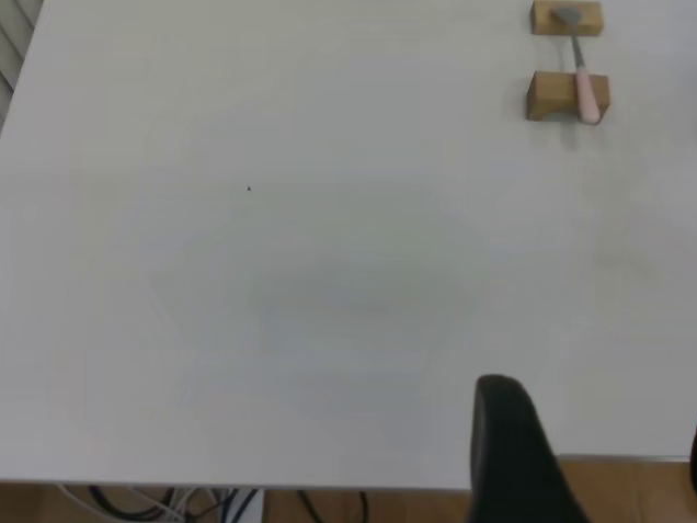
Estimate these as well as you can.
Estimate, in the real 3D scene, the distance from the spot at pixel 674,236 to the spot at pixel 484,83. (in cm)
20.3 centimetres.
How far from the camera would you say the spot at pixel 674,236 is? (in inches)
20.5 inches.
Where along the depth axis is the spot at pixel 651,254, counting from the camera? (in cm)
51.4 centimetres.
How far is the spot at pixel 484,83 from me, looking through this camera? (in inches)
23.3 inches.
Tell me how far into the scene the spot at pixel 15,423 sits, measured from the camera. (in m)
0.466 metres.
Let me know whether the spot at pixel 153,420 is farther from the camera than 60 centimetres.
No.
